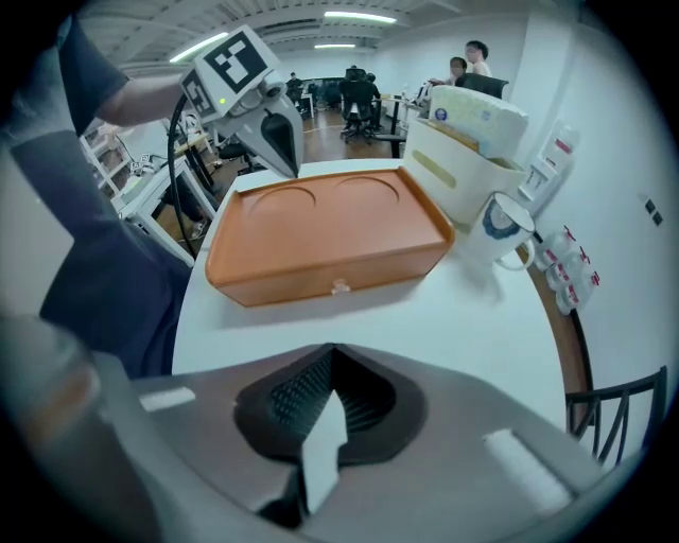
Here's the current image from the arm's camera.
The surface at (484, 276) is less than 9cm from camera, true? nope
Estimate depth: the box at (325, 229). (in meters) It's about 0.144m away.
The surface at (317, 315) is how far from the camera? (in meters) Depth: 0.167m.
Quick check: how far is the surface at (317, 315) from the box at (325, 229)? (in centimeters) About 9.0cm, straight-line.
